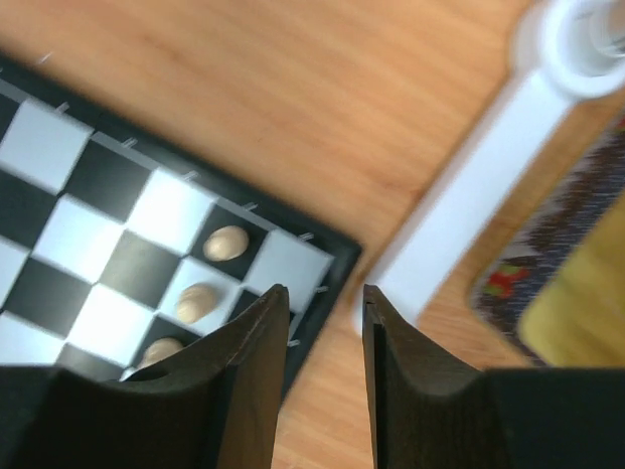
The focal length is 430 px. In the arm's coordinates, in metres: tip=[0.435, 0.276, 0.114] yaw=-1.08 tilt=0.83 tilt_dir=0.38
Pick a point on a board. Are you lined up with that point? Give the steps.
Board: pixel (71, 210)
Spot straight below the gripper: (313, 271)
Gap right in the picture ≈ -0.115 m
Gap up in the picture ≈ 0.031 m
Picture right, in the arm's axes = (cos(yaw), sin(yaw)) = (cos(-1.08), sin(-1.08)) = (0.471, -0.882)
Picture up, in the arm's axes = (-sin(yaw), cos(yaw)) = (0.882, 0.471)
Move = gap right * picture right + gap up * picture up = -0.115 * (0.471, -0.882) + 0.031 * (0.882, 0.471) = (-0.027, 0.116) m
Target = tip + move = (0.435, 0.276) + (-0.027, 0.116) = (0.408, 0.392) m
Distance to move = sqrt((-0.027)^2 + 0.116^2) = 0.119 m
Lined up (within 0.02 m)? 0.119 >= 0.02, so no
